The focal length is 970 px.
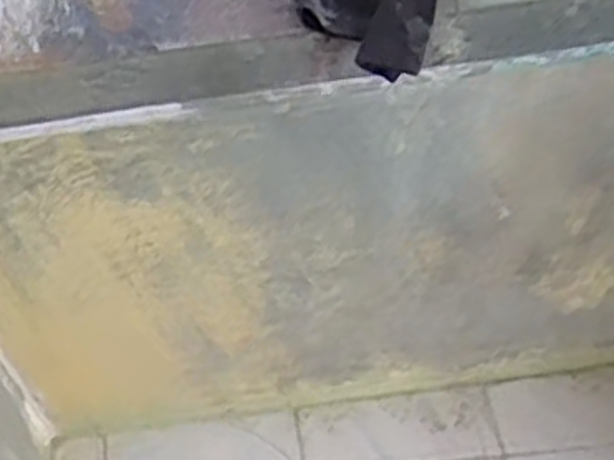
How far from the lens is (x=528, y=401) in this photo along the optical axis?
4.892 feet

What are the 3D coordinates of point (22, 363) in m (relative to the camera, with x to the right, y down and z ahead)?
(-0.369, 0.173, 1.226)

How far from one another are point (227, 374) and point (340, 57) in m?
0.753

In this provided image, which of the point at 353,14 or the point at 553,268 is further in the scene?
the point at 553,268

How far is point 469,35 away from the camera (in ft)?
2.412

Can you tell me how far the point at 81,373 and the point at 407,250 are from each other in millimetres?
485

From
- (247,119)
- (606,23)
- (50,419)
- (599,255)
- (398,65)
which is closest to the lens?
(398,65)

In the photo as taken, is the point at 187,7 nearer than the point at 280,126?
Yes

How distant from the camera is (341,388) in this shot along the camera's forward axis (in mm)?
1451

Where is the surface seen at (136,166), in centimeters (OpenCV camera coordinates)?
(-15.8, -5.9, 88.2)

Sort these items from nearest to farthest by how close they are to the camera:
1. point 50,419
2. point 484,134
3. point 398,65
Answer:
point 398,65, point 484,134, point 50,419

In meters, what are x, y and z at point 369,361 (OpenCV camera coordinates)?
(0.087, 0.186, 1.393)

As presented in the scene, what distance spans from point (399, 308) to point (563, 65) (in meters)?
0.530

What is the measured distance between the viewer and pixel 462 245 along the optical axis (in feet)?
3.849

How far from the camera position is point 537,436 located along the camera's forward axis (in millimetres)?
1486

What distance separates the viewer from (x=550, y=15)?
0.735 meters

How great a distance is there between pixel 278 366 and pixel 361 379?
0.434ft

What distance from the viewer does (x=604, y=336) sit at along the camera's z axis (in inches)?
57.47

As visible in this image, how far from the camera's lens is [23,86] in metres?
0.693

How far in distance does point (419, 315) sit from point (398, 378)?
0.175 metres

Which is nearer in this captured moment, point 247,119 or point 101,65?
point 101,65

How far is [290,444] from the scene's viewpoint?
4.784 ft

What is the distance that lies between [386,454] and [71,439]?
47.4 centimetres
